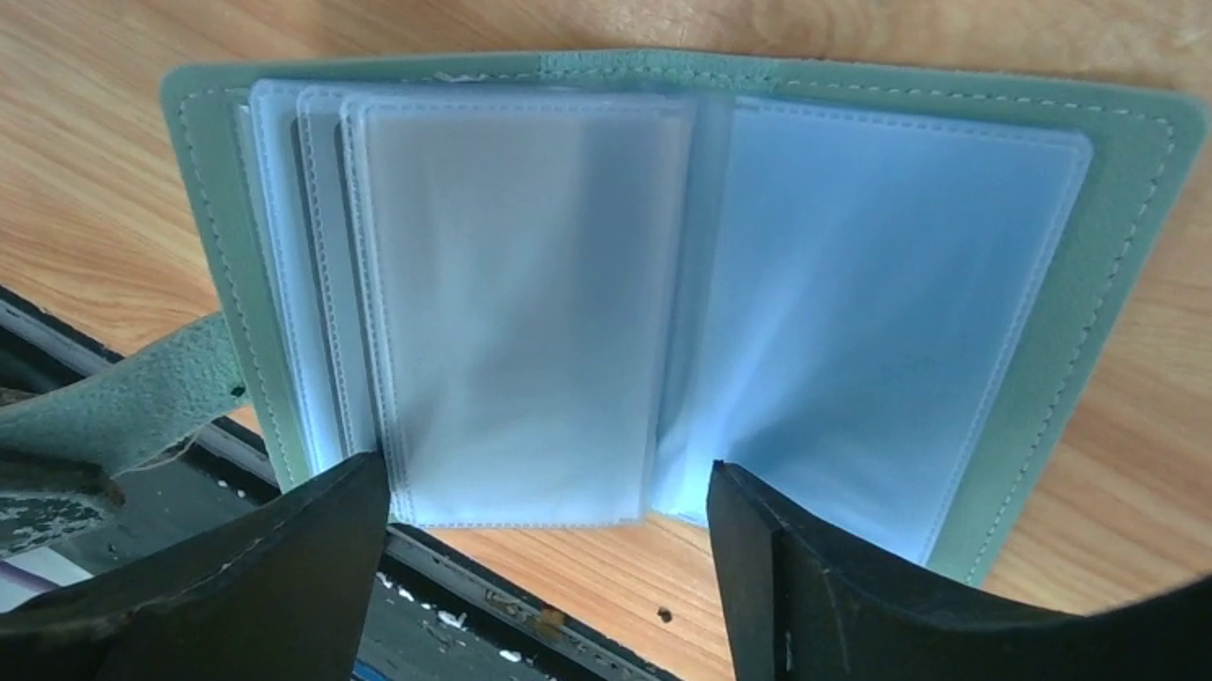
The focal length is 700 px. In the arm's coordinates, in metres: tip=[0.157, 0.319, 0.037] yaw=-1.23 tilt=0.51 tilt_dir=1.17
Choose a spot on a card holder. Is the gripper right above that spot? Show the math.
Card holder: at (673, 294)
Spot straight below the gripper: (545, 471)
Gap right in the picture ≈ 0.023 m
Gap up in the picture ≈ 0.040 m
Picture right, in the arm's axes = (cos(yaw), sin(yaw)) = (cos(-1.23), sin(-1.23)) = (0.334, -0.942)
Picture up, in the arm's axes = (-sin(yaw), cos(yaw)) = (0.942, 0.334)
Move = gap right × picture right + gap up × picture up = 0.023 × (0.334, -0.942) + 0.040 × (0.942, 0.334) = (0.045, -0.008) m
New position = tip + move = (0.157, 0.319) + (0.045, -0.008) = (0.202, 0.311) m
Distance to move = √(0.045² + (-0.008)²) = 0.046 m
Lined up (within 0.02 m)? 0.046 ≥ 0.02, so no
